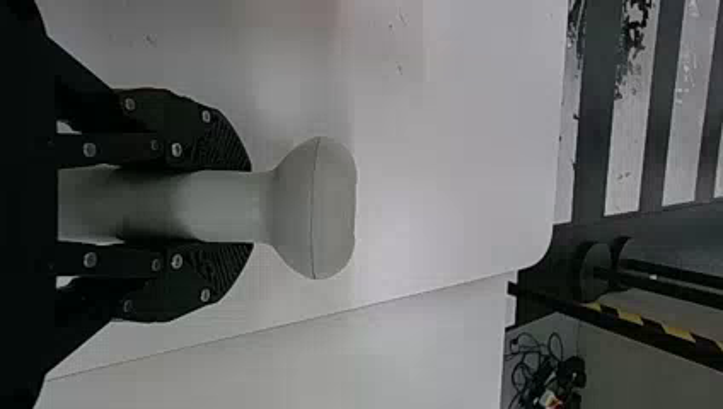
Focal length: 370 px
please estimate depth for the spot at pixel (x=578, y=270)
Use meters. roughly 1.892 meters
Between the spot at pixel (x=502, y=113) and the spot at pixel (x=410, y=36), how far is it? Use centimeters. roughly 12.1 centimeters
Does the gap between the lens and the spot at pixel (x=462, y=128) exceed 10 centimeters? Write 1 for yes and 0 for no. 1
